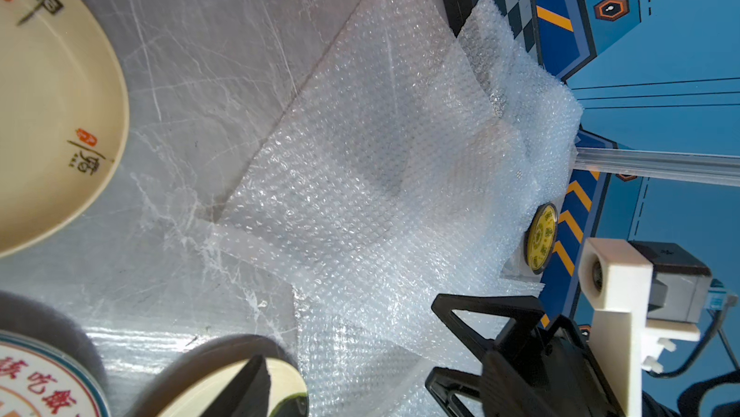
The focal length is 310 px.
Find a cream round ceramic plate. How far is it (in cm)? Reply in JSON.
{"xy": [33, 100], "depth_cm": 16.3}
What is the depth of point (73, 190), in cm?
17.2
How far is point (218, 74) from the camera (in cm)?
22.3
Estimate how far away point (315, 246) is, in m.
0.297
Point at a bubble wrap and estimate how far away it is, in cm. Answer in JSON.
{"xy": [404, 171], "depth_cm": 36.9}
